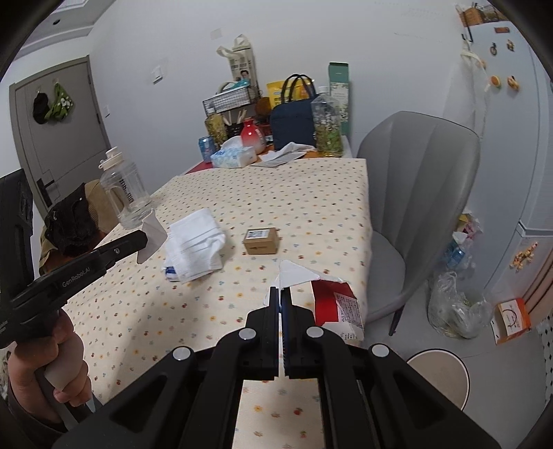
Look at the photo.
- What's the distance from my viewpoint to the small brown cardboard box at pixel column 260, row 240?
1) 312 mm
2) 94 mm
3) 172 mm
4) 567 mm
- 1
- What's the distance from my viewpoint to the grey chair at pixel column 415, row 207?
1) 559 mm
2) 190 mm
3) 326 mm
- 1
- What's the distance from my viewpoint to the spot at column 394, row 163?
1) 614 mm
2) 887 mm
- 1
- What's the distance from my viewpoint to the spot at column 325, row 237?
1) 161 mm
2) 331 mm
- 2
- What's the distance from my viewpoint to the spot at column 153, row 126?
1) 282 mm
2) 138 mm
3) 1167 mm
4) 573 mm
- 3
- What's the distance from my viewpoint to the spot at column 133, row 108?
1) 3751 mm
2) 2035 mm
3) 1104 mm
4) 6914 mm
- 3
